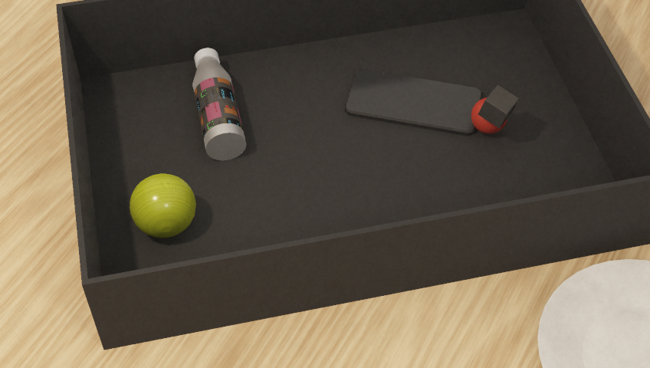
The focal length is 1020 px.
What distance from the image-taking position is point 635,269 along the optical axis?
107.3cm

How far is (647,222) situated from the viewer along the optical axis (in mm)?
1081

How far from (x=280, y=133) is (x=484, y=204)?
257mm

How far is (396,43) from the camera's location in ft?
4.309

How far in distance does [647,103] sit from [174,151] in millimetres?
580

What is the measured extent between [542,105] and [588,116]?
60mm

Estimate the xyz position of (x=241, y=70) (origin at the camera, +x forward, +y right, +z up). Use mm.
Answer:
(1282, -106, 144)

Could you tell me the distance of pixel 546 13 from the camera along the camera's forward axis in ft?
4.211

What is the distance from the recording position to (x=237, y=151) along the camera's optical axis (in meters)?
1.181

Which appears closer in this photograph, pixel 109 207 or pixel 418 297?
pixel 418 297

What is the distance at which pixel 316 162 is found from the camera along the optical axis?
3.894 ft

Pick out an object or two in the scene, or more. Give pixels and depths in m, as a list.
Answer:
- phone (412, 101): 1.237 m
- block (498, 106): 1.145 m
- bottle (217, 107): 1.177 m

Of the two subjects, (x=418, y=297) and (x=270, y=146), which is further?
(x=270, y=146)

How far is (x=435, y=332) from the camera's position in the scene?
1047mm

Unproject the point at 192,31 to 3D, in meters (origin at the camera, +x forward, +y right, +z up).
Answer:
(1.256, -0.164, 0.189)

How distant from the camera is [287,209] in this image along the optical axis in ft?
3.750

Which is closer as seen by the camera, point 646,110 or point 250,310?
point 250,310

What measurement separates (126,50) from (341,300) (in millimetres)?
434
